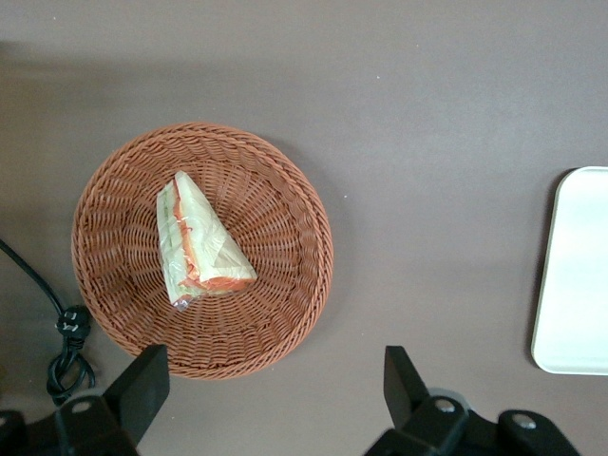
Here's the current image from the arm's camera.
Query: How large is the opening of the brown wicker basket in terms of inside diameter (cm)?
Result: 27 cm.
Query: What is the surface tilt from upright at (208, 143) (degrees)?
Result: 30°.
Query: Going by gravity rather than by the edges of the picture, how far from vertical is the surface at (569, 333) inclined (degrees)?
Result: 89°.
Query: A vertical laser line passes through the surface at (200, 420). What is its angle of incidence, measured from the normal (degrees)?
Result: 0°.
